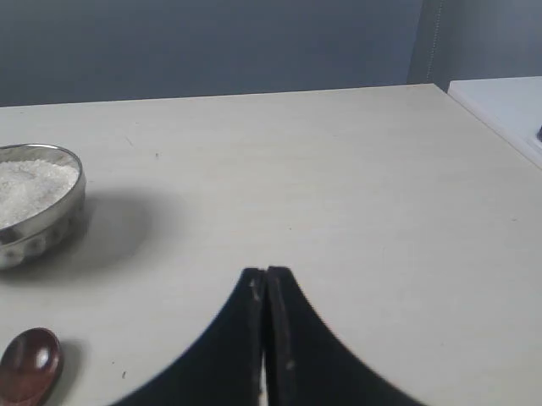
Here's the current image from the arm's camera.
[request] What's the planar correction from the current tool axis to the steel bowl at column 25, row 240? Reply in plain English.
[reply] You'd move 18.3 cm left and 8.0 cm down.
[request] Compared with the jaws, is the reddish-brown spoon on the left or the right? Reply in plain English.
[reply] I'm going with left.
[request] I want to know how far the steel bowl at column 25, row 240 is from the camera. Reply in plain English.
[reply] The steel bowl sits about 32.2 cm away.
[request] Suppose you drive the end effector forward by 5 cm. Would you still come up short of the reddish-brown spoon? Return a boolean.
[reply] true
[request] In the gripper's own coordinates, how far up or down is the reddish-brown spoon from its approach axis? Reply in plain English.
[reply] Just 13.6 cm down.
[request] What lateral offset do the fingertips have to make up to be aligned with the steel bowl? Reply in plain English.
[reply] Should be 18.3 cm left.
